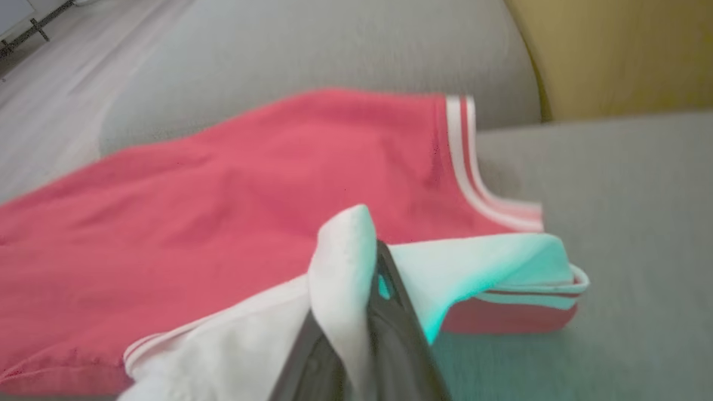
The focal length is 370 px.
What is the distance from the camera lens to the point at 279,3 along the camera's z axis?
55.9 centimetres

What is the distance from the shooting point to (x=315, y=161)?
0.22m

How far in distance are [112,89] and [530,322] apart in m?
1.77

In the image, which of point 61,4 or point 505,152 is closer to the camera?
point 505,152

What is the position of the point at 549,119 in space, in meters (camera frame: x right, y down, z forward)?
(0.218, -0.091, 0.423)

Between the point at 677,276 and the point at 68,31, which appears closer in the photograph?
the point at 677,276

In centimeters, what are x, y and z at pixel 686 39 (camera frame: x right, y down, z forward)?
(25.1, -12.3, 27.9)

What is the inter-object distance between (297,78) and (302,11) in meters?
0.15

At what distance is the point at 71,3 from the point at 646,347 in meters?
3.88

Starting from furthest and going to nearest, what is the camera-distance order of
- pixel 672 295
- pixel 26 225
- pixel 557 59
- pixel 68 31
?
pixel 68 31
pixel 557 59
pixel 26 225
pixel 672 295

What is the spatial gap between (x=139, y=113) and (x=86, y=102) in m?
1.31

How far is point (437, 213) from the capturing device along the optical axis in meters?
0.19

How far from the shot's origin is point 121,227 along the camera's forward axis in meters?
0.23

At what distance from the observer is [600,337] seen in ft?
0.49

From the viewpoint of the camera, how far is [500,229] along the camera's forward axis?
7.25 inches

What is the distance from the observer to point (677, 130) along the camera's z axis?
0.24 metres

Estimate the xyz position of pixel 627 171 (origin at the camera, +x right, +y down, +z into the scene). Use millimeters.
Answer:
(159, -17, 216)

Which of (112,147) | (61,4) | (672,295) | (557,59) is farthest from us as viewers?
(61,4)

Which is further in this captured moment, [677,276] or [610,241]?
[610,241]

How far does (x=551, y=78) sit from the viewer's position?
41.2cm

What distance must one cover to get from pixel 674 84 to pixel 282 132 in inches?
12.63

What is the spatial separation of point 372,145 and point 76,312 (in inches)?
6.88

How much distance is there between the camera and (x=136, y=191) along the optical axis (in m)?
0.25
